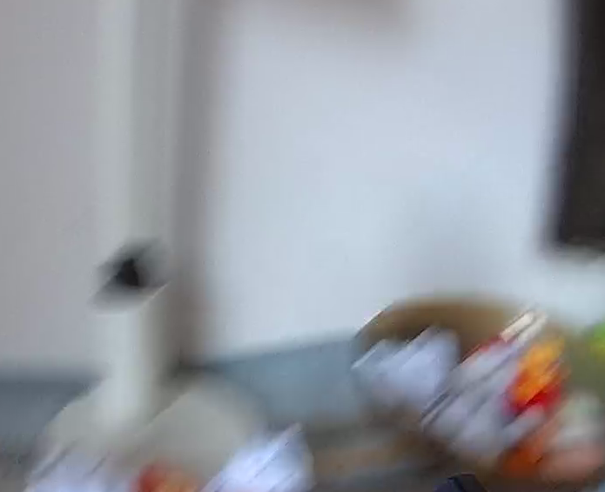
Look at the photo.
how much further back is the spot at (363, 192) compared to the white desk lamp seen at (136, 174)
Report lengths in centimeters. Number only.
14.1

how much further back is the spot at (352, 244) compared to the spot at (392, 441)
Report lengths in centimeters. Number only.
7.5

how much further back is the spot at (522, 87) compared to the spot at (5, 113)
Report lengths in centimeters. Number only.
14.9

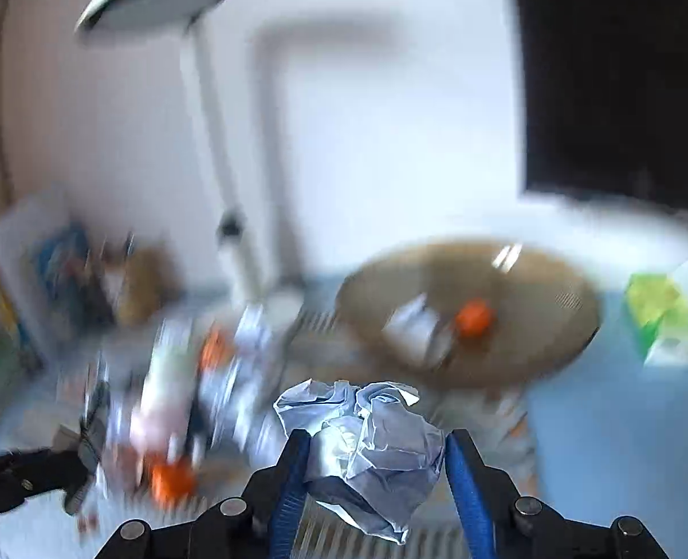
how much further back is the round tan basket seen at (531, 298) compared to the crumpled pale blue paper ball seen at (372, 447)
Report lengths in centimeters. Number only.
27.6

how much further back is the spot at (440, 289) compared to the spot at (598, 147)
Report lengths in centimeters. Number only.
16.3

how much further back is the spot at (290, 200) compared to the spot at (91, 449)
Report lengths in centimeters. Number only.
35.3

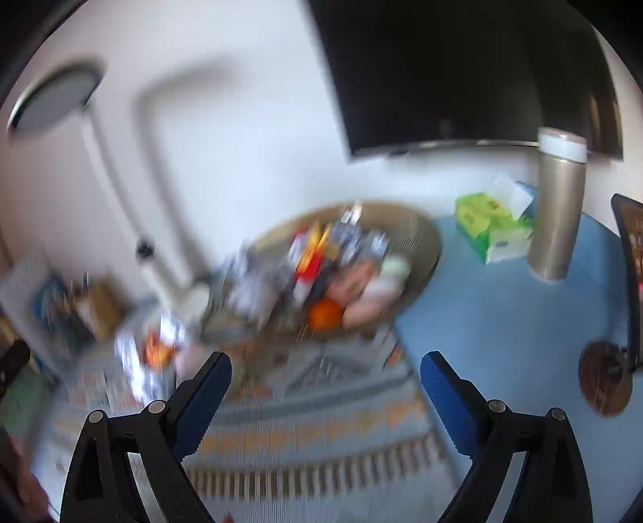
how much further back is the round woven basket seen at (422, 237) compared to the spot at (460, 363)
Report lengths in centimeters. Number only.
8.6

